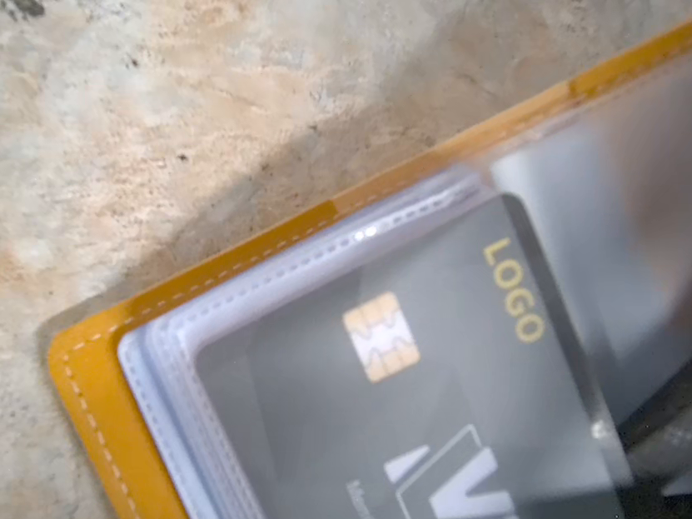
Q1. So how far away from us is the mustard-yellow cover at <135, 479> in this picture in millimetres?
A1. Approximately 84 millimeters

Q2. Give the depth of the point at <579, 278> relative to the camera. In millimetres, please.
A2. Approximately 100 millimeters

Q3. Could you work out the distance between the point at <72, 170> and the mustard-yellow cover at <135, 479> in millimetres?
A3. Approximately 51 millimeters

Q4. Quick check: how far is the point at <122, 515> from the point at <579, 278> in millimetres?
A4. Approximately 84 millimeters

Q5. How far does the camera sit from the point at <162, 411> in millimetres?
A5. Approximately 85 millimeters

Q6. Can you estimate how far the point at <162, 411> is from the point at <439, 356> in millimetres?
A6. Approximately 44 millimeters

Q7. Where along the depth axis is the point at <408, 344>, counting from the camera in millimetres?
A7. Approximately 88 millimeters

